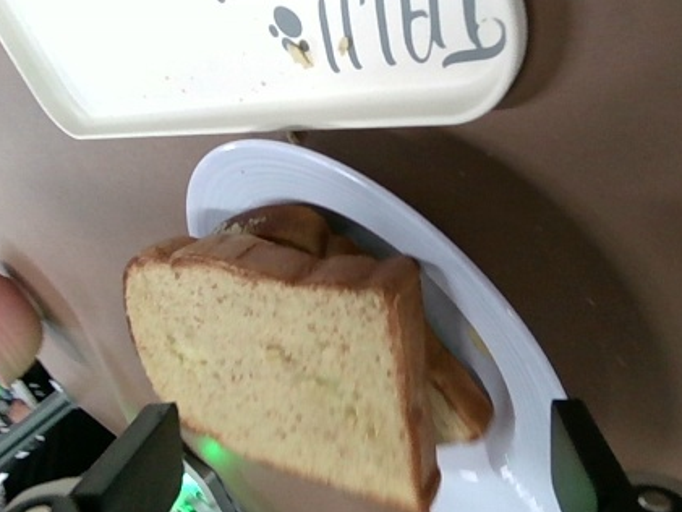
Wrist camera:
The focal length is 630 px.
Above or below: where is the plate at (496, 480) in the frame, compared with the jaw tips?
below
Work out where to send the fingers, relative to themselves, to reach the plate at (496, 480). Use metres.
right by 0.051 m, then down by 0.084 m, then forward by 0.102 m
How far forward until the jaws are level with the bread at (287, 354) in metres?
roughly 0.080 m
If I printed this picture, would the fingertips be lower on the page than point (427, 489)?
no
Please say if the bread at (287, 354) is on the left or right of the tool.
left
